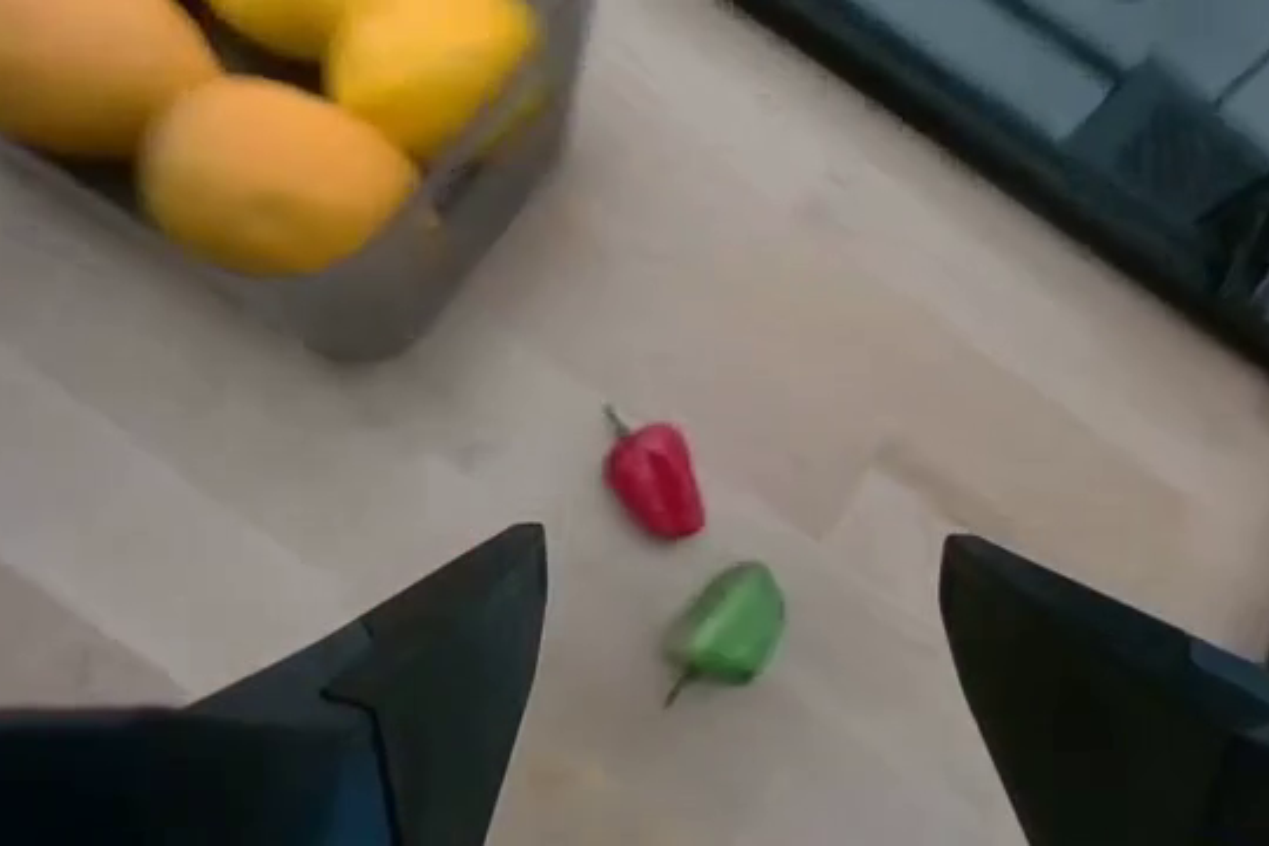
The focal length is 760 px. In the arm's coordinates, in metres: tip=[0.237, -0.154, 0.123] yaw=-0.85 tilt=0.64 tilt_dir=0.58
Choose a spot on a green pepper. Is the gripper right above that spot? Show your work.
Green pepper: at (727, 623)
Spot straight below the gripper: (670, 603)
Gap right in the image ≈ 0.015 m
Gap up in the image ≈ -0.006 m
Image right, in the arm's axes = (cos(yaw), sin(yaw)) = (cos(-0.85), sin(-0.85)) = (0.660, -0.751)
Image up, in the arm's axes = (-sin(yaw), cos(yaw)) = (0.751, 0.660)
Move = gap right × image right + gap up × image up = 0.015 × (0.660, -0.751) + (-0.006) × (0.751, 0.660) = (0.005, -0.015) m
Goal = tip + move = (0.237, -0.154) + (0.005, -0.015) = (0.242, -0.169) m
Length of the move = √(0.005² + (-0.015)²) = 0.016 m
Lined up (within 0.02 m)? 0.016 < 0.02, so yes
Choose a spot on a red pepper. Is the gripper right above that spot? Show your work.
Red pepper: at (656, 478)
Spot straight below the gripper: (670, 603)
Gap right in the image ≈ -0.006 m
Gap up in the image ≈ 0.036 m
Image right, in the arm's axes = (cos(yaw), sin(yaw)) = (cos(-0.85), sin(-0.85)) = (0.660, -0.751)
Image up, in the arm's axes = (-sin(yaw), cos(yaw)) = (0.751, 0.660)
Move = gap right × image right + gap up × image up = -0.006 × (0.660, -0.751) + 0.036 × (0.751, 0.660) = (0.023, 0.028) m
Goal = tip + move = (0.237, -0.154) + (0.023, 0.028) = (0.260, -0.126) m
Length of the move = √(0.023² + 0.028²) = 0.036 m
Lined up (within 0.02 m)? 0.036 ≥ 0.02, so no
